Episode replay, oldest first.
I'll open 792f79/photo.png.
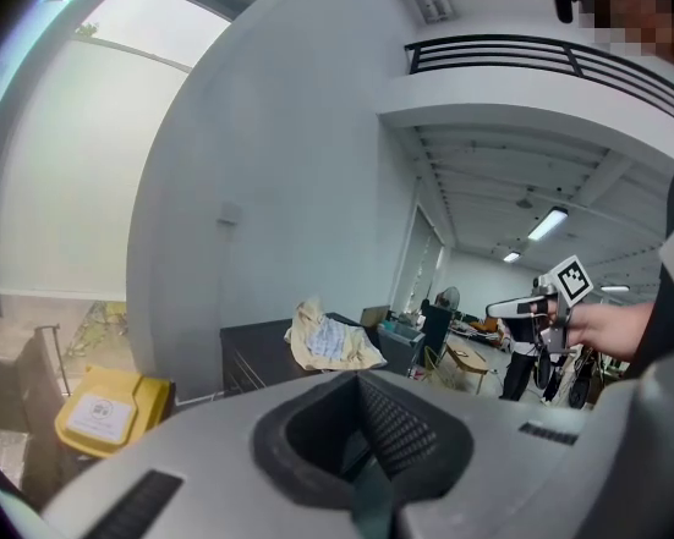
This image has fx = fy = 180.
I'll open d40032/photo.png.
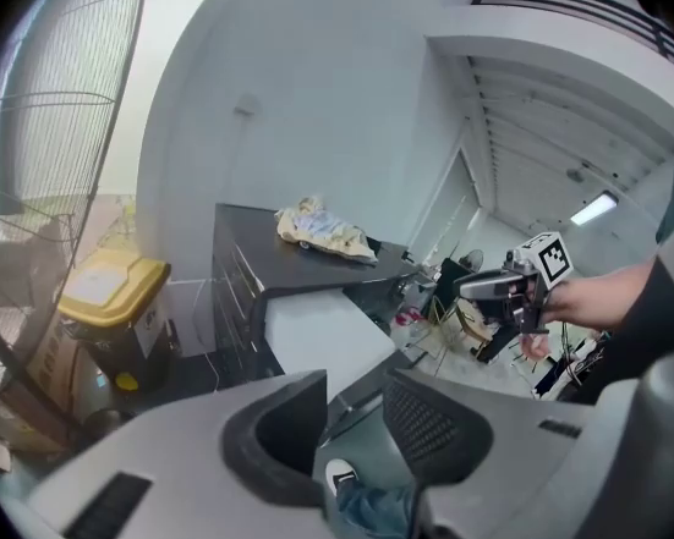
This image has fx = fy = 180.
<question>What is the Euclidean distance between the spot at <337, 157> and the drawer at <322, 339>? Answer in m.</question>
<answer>1.05 meters</answer>
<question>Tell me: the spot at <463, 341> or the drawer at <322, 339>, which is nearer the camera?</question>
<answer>the drawer at <322, 339></answer>
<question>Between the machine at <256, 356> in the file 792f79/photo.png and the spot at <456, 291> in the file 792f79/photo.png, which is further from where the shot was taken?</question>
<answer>the spot at <456, 291> in the file 792f79/photo.png</answer>
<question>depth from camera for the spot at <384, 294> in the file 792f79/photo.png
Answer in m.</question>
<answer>2.14 meters</answer>
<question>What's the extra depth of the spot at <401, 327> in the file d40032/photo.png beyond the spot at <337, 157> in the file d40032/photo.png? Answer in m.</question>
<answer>0.18 meters</answer>
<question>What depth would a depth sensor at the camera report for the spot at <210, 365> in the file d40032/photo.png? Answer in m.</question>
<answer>0.84 meters</answer>
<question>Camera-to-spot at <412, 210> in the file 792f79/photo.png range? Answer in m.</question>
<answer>2.21 meters</answer>
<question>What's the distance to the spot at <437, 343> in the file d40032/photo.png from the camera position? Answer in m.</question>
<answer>2.27 meters</answer>
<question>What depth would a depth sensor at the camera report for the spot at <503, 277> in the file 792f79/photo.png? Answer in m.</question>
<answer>4.07 meters</answer>
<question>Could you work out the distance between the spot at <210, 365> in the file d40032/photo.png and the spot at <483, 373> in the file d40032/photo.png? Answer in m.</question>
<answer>3.21 meters</answer>
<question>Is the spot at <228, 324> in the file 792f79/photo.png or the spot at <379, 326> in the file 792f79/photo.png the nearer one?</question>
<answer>the spot at <228, 324> in the file 792f79/photo.png</answer>
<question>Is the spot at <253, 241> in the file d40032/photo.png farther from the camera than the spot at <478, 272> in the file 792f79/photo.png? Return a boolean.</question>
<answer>false</answer>
